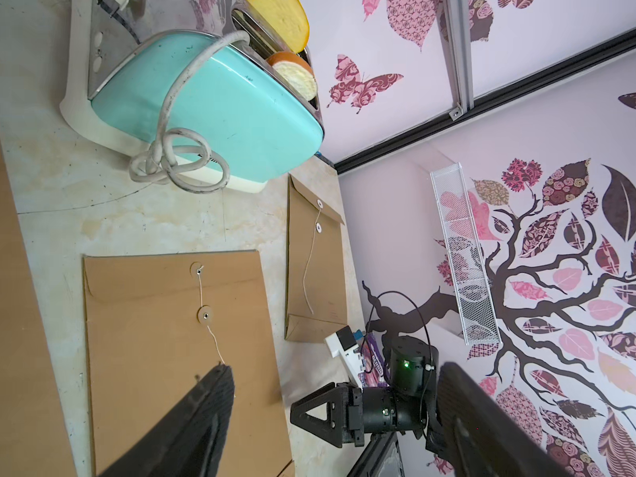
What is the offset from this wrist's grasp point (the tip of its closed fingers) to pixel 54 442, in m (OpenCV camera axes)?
(-0.216, 0.105, 0.135)

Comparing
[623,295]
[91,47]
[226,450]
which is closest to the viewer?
[91,47]

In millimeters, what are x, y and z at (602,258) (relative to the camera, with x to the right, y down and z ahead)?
(648, 43, 573)

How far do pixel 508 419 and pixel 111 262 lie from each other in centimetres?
34.4

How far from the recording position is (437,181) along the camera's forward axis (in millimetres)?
760

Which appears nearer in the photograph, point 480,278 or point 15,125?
point 15,125

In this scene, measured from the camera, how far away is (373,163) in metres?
0.886

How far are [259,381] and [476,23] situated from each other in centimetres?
71.9

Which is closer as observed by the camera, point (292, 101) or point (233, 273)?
point (292, 101)

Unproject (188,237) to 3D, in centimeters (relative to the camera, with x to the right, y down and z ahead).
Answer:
(-17.2, -0.2, 37.0)

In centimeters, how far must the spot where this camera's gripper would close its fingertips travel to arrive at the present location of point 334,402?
33.1

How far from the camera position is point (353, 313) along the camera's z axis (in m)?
0.740

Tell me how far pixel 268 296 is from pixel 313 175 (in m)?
0.364

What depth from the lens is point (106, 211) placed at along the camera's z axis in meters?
0.296

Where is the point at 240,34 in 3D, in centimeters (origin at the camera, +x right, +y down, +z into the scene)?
(-6.8, -16.9, 23.4)

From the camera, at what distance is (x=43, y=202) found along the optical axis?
257 millimetres

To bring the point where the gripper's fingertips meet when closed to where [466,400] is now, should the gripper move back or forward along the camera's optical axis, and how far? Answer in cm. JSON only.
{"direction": "back", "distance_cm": 2.4}

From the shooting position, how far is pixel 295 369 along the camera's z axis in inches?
19.21

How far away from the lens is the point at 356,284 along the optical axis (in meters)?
0.805

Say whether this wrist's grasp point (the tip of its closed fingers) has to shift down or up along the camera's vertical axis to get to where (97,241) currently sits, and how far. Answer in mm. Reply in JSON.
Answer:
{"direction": "up", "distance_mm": 45}

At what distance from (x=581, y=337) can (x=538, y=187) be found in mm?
343

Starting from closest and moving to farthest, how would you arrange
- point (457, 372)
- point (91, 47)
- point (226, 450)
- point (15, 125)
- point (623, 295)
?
1. point (457, 372)
2. point (15, 125)
3. point (91, 47)
4. point (226, 450)
5. point (623, 295)

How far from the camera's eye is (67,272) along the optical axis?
10.23 inches

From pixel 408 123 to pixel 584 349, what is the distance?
2.221ft

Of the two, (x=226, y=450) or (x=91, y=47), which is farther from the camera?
(x=226, y=450)

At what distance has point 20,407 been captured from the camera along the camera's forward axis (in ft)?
0.728

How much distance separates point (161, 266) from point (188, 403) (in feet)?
0.950
